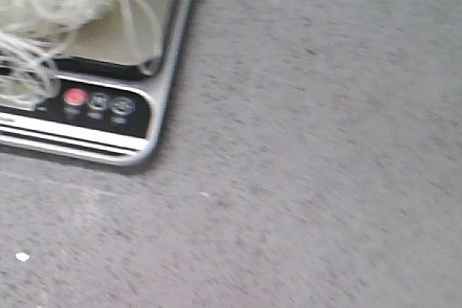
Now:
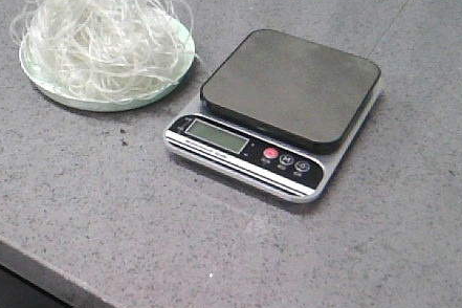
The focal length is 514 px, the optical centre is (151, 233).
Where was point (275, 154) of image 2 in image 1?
[81, 97]
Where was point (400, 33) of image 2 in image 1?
out of view
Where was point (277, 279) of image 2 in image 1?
[130, 285]
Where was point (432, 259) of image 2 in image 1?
[312, 189]
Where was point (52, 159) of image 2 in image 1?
out of view
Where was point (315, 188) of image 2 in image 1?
[148, 136]
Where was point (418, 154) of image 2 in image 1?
[268, 36]
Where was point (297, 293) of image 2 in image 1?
[159, 297]
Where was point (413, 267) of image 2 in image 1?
[292, 209]
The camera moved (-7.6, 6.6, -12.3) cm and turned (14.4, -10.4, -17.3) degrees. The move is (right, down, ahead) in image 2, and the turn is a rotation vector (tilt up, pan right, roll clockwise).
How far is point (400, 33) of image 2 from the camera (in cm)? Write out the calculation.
In image 1: out of view, so can't triangulate
Estimated depth ≈ 60.8 cm
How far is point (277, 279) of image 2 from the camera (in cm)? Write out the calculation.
In image 1: (130, 285)
Lens distortion: small
Corrected for the turn = (130, 285) rotated by (-14.4, 10.4, 17.3) degrees = (188, 426)
Parallax in y = 426 - 279 = 147 px
Pixels from centre = 426 - 233 = 193 px
Depth = (focal length × move down - pixels from centre × move ahead) / parallax = (514 × 6.6 - 193 × (-12.3)) / 147 = (3392.4 - (-2373.9)) / 147 = 5766.3 / 147 = 39.2 cm
